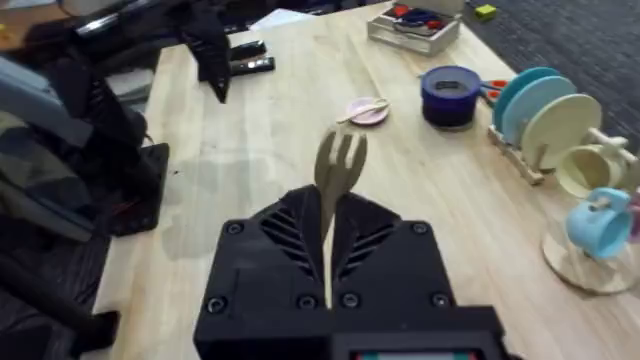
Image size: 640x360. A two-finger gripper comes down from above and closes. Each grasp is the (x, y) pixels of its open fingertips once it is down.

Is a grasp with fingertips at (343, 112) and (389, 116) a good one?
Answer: Yes

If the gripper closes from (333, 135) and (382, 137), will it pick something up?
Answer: No

